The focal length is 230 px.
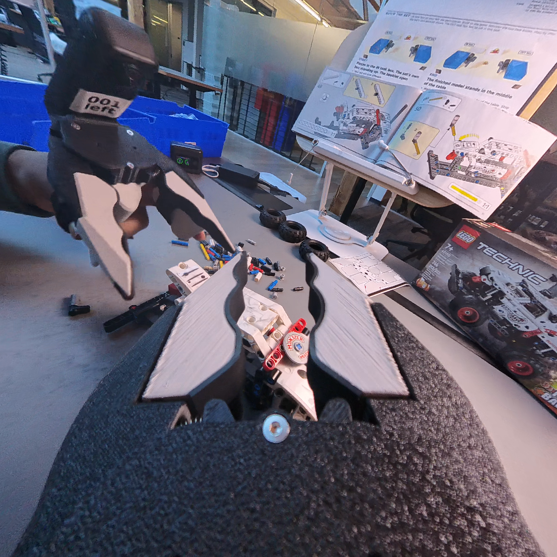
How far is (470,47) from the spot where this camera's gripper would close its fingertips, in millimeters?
475

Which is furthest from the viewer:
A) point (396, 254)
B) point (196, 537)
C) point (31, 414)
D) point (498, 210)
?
point (396, 254)

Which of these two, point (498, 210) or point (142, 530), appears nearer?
point (142, 530)

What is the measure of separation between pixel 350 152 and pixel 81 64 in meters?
0.379

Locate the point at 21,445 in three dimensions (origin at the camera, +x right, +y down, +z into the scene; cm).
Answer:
(-16.5, 10.7, 15.0)

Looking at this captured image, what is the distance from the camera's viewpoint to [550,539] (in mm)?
186

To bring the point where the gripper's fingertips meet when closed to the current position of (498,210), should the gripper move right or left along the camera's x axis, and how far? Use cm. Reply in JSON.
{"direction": "right", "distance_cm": 151.3}

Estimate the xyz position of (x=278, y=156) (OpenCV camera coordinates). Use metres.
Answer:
(-0.003, -2.348, 4.508)

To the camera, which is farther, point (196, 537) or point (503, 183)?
point (503, 183)

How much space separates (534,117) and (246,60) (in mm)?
4582

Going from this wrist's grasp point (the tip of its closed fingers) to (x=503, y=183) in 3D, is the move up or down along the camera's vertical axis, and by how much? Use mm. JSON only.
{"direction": "up", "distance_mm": 117}

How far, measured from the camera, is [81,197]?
17.1 cm

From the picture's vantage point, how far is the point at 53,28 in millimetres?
3251

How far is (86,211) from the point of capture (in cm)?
16.8

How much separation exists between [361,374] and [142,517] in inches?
2.22

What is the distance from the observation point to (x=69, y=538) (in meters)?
0.038

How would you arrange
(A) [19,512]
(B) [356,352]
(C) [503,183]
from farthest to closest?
(C) [503,183] > (A) [19,512] > (B) [356,352]

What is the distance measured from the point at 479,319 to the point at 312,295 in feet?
1.271

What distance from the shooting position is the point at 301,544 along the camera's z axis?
38mm

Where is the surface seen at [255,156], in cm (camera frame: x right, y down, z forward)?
(-39.1, -210.0, 401.3)

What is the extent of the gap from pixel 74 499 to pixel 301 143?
1.789ft

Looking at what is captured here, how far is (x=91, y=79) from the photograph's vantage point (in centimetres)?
16.5

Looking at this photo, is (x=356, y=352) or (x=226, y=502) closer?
(x=226, y=502)

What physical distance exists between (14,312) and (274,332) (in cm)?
24.2

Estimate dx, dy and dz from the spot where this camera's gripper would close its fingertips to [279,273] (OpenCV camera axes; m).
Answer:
(0.002, 0.007, 0.217)

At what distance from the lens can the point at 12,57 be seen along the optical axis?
3.309m

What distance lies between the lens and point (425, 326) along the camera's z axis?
1.193ft
